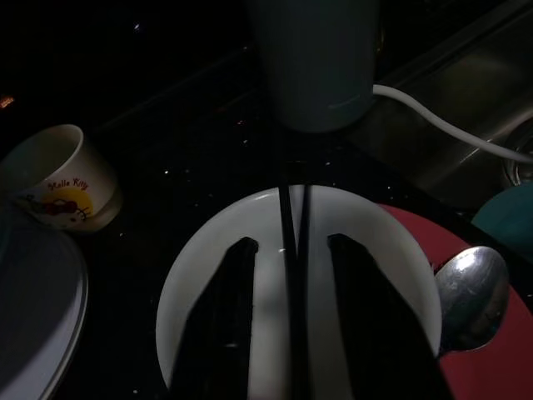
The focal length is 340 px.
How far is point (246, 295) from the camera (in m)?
0.082
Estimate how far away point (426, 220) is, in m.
0.235
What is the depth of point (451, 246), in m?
0.220
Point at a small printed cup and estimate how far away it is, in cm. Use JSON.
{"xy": [52, 179], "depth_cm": 26.6}
